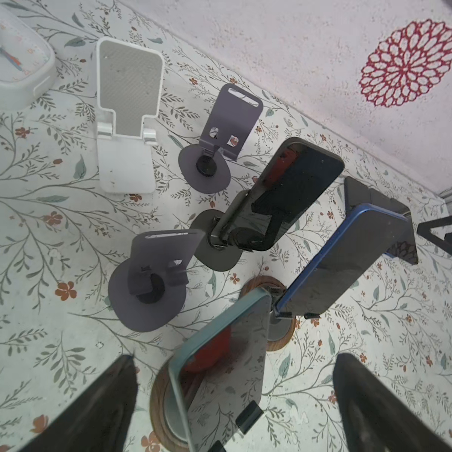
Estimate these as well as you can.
What is the vertical displacement of the grey stand located at 235,112 from the gripper axis in the tool frame?
(a) 62 millimeters up
(b) 62 millimeters down
Answer: a
What vertical correction in the tool frame aligns the tool tip with the black phone located at 303,168?
(a) 26 millimeters down
(b) 26 millimeters up
Answer: b
Identify whether the black phone located at 303,168 is left or right of the gripper in the image.
(a) right
(b) left
Answer: a
if the hand moves 190 millimeters straight ahead, does it still fall short of the grey stand located at 235,112
(a) No
(b) Yes
Answer: b
how far is the grey stand located at 235,112 off the gripper centerline, left or right? Use millimeters.
Answer: 8 millimeters to the left.
